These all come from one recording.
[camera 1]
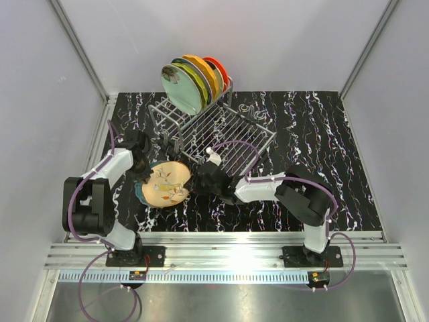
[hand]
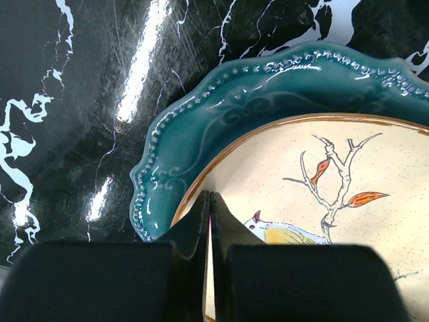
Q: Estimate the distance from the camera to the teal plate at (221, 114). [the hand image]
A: Around 5.3in.
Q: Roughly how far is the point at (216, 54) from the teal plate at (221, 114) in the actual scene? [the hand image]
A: About 1.3in apart.
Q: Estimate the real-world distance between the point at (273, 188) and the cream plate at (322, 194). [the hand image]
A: Approximately 1.1in.
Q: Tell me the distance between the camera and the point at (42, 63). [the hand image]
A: 5.5in or so.
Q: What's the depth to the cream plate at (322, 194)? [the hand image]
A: About 6.1in from the camera.
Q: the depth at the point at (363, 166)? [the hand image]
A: 5.6in or so.
